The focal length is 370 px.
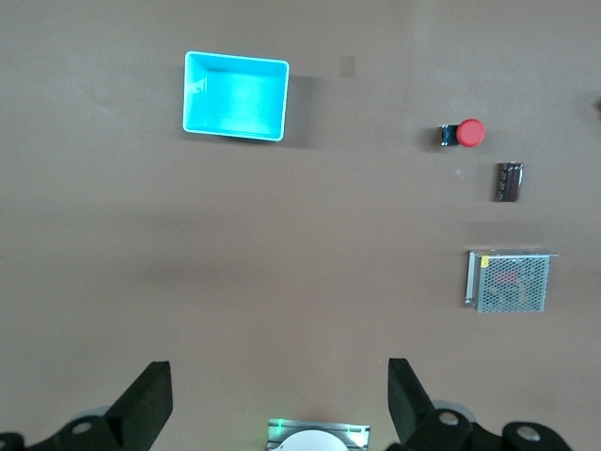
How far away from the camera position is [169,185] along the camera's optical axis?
1.990ft

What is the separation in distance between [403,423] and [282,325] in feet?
1.773

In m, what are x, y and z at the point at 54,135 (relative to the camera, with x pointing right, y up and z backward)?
(-0.398, 0.146, -0.596)

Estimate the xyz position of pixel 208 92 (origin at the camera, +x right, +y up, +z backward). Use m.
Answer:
(-0.144, 0.209, -0.580)

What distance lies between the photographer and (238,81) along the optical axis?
57.7cm

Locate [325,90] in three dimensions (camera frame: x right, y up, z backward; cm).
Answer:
(3.9, 20.9, -57.2)

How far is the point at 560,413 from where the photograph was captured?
0.669m

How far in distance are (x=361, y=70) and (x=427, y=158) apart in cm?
17.2

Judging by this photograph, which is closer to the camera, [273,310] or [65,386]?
[273,310]

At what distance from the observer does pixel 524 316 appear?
0.633 meters

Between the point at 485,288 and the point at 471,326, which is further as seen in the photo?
the point at 471,326

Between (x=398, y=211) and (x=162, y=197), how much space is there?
389 mm

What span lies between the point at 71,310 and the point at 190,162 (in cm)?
35.0

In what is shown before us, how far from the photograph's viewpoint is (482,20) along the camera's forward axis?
1.778ft

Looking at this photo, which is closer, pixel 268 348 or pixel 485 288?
pixel 485 288

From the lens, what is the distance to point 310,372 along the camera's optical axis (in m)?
0.668

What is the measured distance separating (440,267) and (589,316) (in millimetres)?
281

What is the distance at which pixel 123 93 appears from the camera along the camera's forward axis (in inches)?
22.88

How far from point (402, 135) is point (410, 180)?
0.074m

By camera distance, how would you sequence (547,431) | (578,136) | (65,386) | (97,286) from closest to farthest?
1. (547,431)
2. (578,136)
3. (97,286)
4. (65,386)

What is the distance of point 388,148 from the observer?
1.920 feet

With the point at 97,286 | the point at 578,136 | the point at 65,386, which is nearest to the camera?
the point at 578,136

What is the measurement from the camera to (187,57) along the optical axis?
506mm
